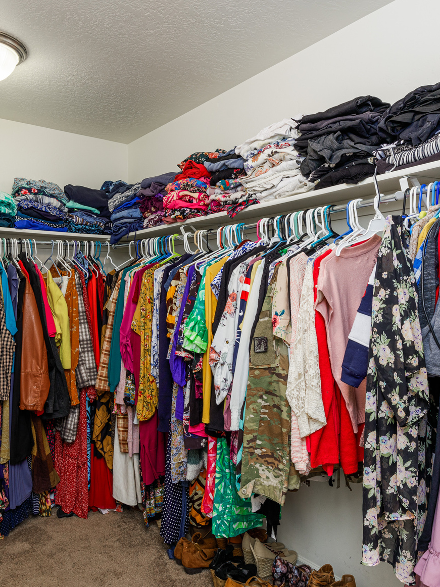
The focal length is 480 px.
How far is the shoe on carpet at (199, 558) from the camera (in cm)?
226.8
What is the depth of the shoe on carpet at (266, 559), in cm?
213.9
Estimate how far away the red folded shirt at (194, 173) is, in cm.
246.7
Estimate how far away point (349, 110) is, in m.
1.854
